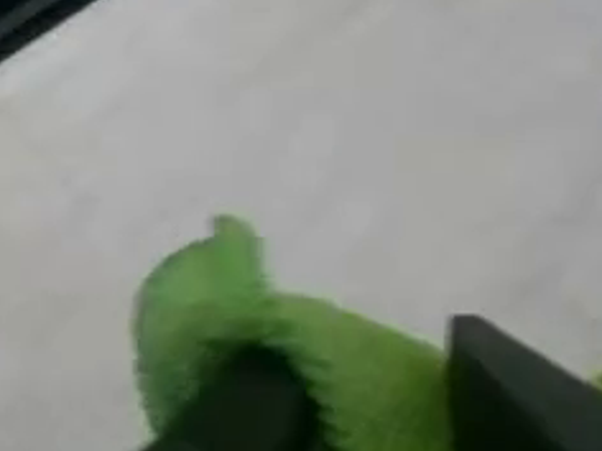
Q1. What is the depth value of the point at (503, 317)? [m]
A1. 0.164 m from the camera.

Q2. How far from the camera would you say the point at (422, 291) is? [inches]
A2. Estimated at 6.6 in.

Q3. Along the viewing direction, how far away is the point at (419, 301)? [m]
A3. Its depth is about 0.167 m.

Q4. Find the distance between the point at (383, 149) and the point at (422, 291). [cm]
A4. Close to 3.6 cm.

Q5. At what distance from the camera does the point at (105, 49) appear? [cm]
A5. The camera is 20.4 cm from the point at (105, 49).

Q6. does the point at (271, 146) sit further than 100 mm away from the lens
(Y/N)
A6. Y

